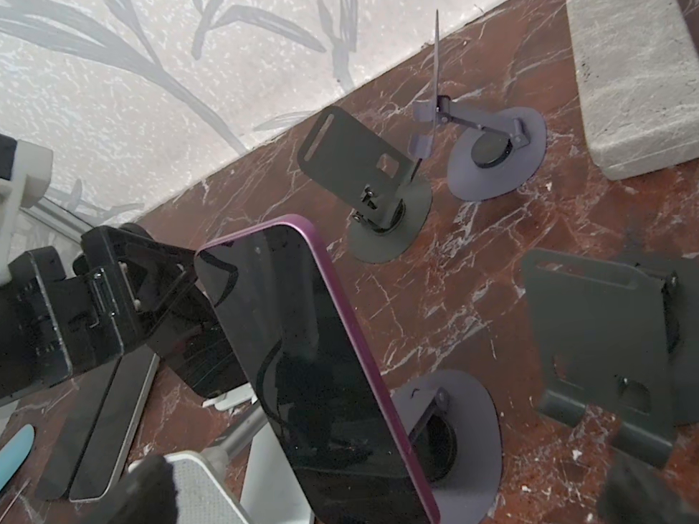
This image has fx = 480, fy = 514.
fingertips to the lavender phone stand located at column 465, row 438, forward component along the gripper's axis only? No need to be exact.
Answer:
approx. 12 centimetres
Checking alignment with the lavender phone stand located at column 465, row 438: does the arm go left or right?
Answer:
right
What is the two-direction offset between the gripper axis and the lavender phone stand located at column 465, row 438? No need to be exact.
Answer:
right: 4 centimetres, then down: 14 centimetres
